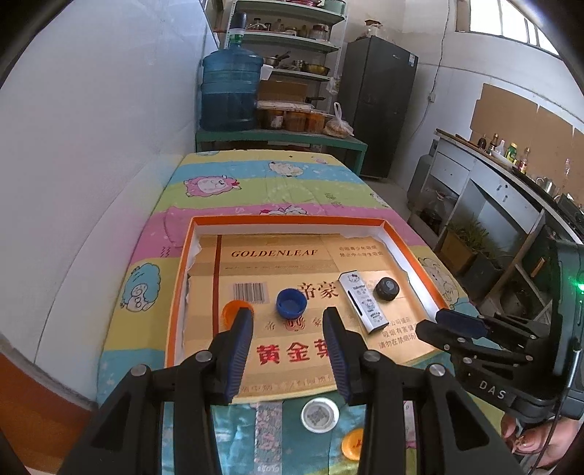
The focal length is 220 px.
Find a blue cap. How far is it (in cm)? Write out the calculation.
Position in the image: (291, 301)
Endpoints: (276, 304), (307, 304)
Size in pixels = 307 - 276 = 31 px
Physical size ≈ 3.1 cm
Depth = focal length * physical size / size in pixels = 220 * 3.1 / 31 = 22.0 cm
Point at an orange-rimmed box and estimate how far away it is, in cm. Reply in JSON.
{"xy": [399, 243], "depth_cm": 31.1}
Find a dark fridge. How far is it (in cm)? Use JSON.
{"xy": [378, 102], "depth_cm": 156.7}
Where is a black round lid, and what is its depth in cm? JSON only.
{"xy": [388, 289], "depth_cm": 25.3}
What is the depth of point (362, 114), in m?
1.636
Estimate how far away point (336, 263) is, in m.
0.292
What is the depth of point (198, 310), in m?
0.208
